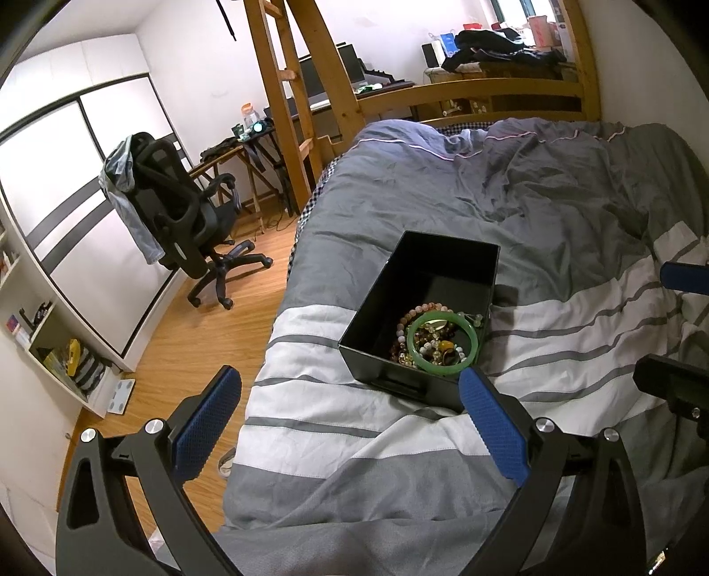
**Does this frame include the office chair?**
Yes

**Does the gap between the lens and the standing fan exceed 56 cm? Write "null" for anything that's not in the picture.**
null

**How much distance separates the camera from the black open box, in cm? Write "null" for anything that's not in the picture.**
31.2

